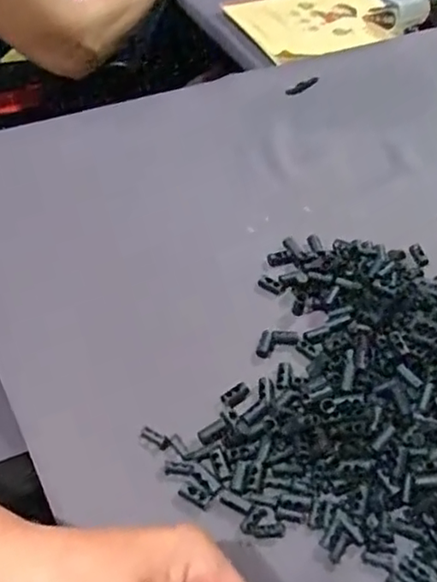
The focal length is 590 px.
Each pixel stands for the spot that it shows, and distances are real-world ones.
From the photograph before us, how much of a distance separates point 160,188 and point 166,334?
0.13m

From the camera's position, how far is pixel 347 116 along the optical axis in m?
0.60

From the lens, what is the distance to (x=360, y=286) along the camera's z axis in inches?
17.24

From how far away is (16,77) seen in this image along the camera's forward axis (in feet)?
2.33

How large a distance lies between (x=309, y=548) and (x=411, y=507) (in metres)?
0.06

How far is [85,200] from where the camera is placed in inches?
20.33

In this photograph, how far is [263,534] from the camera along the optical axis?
340 millimetres

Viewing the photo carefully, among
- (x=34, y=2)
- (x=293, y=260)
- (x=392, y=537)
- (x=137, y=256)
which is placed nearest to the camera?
(x=392, y=537)

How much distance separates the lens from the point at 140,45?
0.77 metres

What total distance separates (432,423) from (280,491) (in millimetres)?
103

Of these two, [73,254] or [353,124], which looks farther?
[353,124]

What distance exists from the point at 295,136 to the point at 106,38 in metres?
0.25

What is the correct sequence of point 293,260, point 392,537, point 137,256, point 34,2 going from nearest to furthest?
point 392,537, point 293,260, point 137,256, point 34,2

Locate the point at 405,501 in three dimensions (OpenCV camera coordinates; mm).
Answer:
(109, 123, 347)

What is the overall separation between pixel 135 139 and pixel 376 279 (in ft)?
0.83

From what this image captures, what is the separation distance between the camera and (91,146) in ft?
1.75

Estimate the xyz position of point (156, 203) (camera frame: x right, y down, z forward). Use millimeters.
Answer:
(-55, -78, 526)

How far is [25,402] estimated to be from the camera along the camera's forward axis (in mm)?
543

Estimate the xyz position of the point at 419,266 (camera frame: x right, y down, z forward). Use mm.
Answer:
(163, -20, 483)

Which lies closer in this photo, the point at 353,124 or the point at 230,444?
the point at 230,444

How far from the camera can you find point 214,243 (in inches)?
20.53

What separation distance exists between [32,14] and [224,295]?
13.56 inches

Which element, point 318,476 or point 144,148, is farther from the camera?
point 144,148
